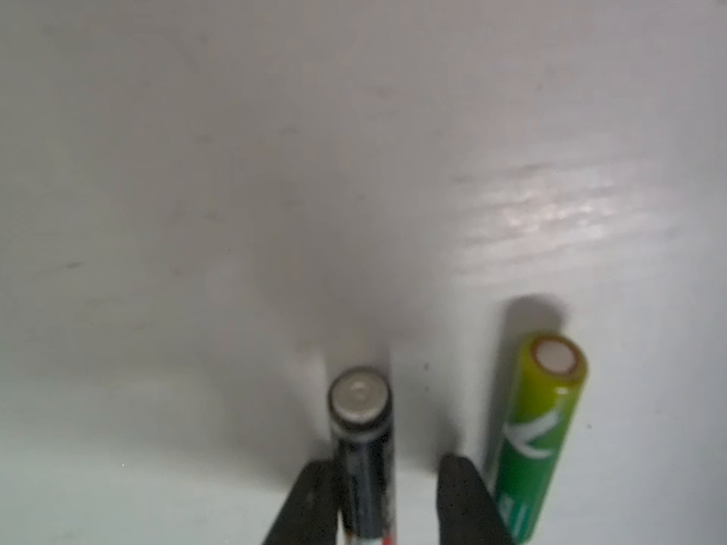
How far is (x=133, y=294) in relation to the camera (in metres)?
0.07

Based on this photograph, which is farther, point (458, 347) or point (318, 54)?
point (458, 347)

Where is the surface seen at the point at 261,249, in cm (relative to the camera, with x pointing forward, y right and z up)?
(6.8, -1.3, 0.3)

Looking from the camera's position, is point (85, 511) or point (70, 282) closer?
point (70, 282)

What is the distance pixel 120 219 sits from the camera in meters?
0.06

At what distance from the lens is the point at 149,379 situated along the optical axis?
8.2cm

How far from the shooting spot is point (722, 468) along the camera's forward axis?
0.350 ft

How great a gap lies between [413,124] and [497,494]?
68 mm

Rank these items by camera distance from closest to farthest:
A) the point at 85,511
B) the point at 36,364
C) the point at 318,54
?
the point at 318,54, the point at 36,364, the point at 85,511

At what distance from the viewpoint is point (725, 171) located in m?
0.06

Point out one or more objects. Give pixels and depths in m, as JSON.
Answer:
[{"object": "green battery", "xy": [538, 437], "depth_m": 0.080}, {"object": "black battery", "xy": [363, 471], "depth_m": 0.085}]

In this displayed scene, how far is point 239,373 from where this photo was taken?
8.2 cm

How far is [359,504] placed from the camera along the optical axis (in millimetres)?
90

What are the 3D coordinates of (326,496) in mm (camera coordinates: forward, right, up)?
(90, -6, -33)

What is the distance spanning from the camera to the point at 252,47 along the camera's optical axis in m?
0.05

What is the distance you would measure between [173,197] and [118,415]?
0.04m

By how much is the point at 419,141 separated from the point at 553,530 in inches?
3.83

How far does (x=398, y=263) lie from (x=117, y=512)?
0.240 ft
